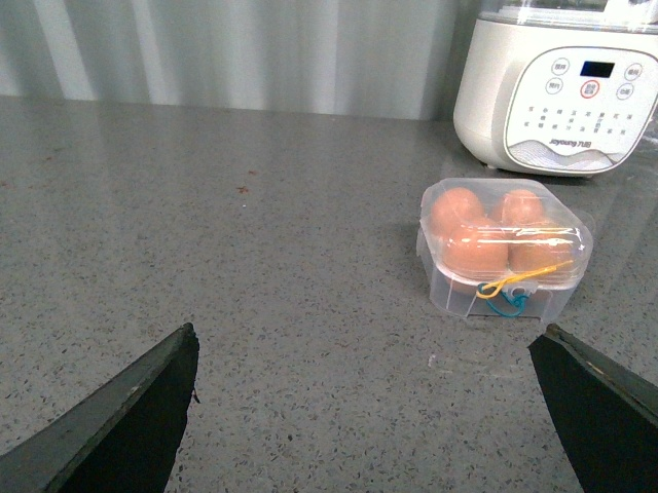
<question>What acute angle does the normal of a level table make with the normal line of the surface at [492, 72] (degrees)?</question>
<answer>82</answer>
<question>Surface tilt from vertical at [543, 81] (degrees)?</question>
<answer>1</answer>
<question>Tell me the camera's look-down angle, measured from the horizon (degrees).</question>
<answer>31</answer>
